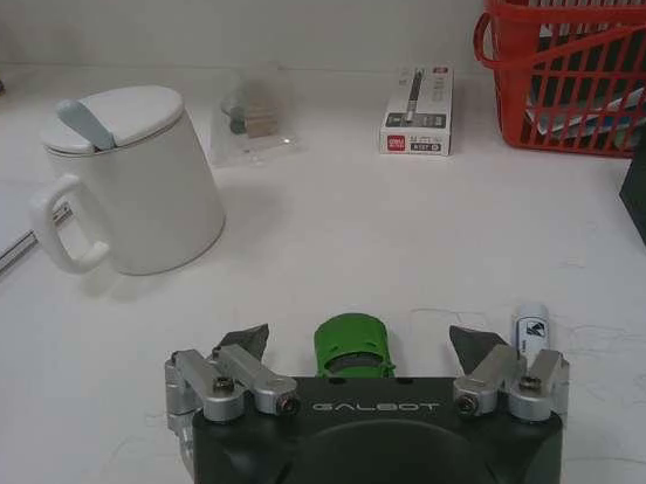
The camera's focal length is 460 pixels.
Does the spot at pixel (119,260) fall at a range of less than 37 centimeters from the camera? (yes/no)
yes
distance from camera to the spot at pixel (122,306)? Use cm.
The z-distance from the camera to the spot at pixel (122,306) is 28.9 centimeters.
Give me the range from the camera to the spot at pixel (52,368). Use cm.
From the viewpoint of this photo, the spot at pixel (52,368) is 25.9 centimeters away.
